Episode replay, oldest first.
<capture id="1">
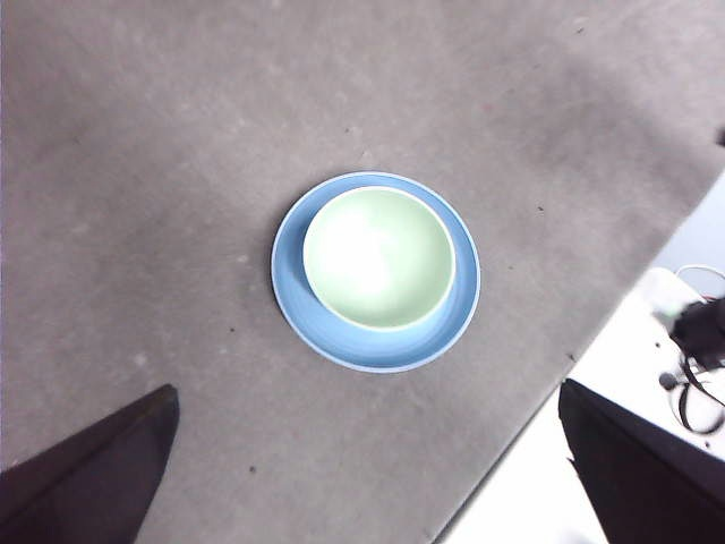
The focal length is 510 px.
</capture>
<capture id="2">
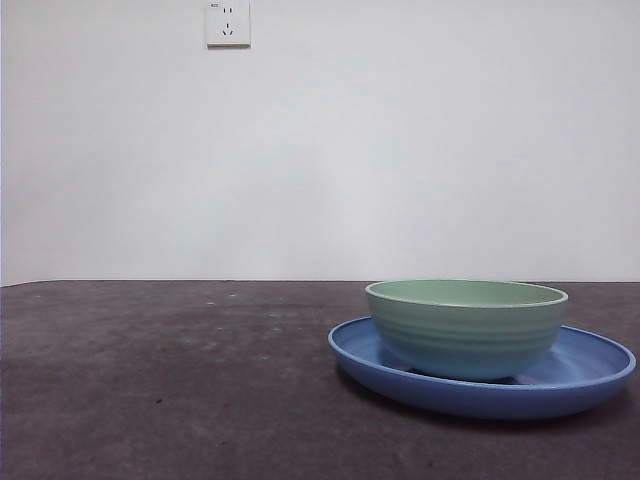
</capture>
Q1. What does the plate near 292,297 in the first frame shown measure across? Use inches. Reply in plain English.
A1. About 7.9 inches across.

